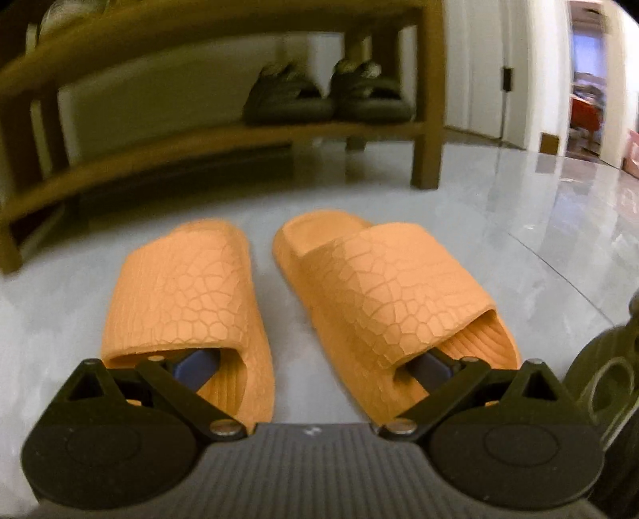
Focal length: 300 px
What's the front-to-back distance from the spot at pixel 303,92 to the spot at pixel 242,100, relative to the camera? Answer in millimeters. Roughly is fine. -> 228 mm
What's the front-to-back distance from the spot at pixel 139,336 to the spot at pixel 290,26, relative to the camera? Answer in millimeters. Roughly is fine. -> 296 mm
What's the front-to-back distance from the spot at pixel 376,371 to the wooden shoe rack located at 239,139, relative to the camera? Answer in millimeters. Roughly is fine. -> 191 mm
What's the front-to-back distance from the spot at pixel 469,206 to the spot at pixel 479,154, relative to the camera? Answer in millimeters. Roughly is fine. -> 289 mm
